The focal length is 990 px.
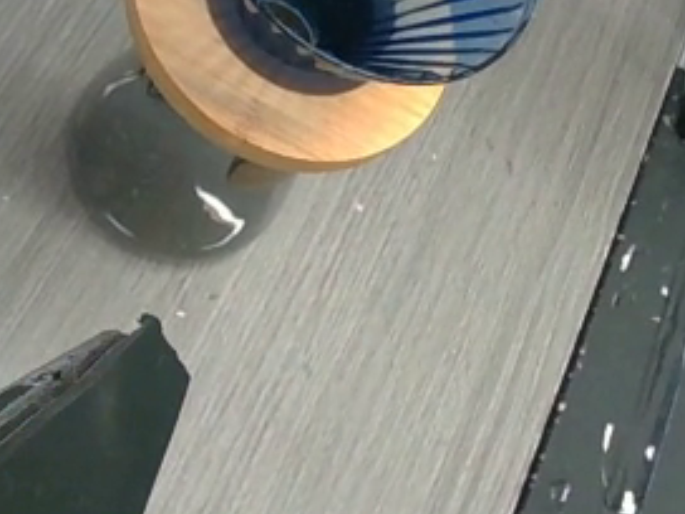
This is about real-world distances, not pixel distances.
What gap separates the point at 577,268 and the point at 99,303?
232mm

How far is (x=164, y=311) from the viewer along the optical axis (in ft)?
1.315

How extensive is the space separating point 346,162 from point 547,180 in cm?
23.2

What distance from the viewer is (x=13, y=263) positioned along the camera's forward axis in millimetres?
383

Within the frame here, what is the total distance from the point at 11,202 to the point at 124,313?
5.9 cm

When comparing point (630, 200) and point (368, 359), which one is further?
point (630, 200)

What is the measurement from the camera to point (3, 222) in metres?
0.385

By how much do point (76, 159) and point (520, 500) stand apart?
0.242 metres

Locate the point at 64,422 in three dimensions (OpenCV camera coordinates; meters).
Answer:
(-0.031, 0.018, 0.116)

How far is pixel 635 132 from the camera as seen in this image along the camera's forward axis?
1.735 ft

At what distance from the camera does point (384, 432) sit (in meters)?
0.426

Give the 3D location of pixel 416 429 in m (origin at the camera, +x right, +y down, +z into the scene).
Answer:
(0.033, 0.075, 0.432)

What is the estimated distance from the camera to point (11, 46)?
0.402 m

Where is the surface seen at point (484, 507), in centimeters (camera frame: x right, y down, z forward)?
(6.3, 11.1, 43.6)

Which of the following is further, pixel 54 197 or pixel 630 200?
pixel 630 200

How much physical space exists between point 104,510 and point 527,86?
413 millimetres

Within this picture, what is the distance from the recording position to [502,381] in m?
0.455

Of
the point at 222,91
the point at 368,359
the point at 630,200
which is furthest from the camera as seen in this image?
the point at 630,200

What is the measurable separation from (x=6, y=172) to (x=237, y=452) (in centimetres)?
13.9

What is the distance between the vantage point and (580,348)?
0.479m

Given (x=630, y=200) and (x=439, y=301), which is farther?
(x=630, y=200)

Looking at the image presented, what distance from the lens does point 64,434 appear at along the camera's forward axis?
0.381 ft

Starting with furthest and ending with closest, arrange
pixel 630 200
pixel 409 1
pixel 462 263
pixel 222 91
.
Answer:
1. pixel 630 200
2. pixel 462 263
3. pixel 409 1
4. pixel 222 91
